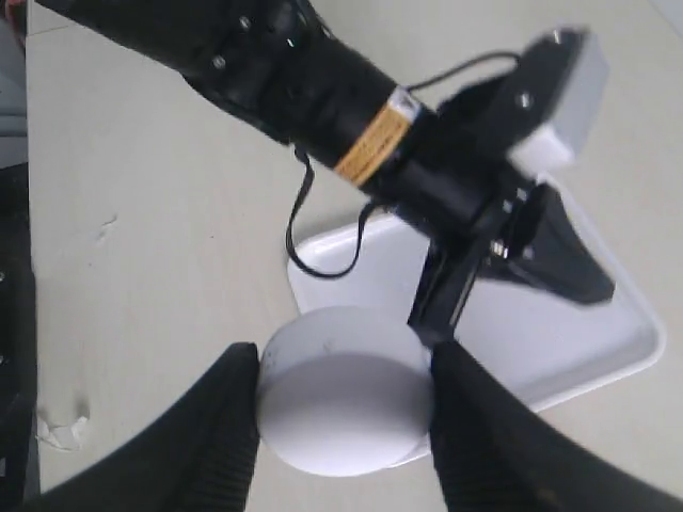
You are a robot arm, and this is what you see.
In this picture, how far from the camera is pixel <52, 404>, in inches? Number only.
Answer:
16.5
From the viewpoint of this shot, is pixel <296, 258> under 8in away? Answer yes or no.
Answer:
no
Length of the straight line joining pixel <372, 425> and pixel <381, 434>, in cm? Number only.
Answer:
0.3
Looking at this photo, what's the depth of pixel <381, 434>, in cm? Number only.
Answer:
7.9
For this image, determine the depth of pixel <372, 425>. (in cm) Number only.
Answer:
8.2
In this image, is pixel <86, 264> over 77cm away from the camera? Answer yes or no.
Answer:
no
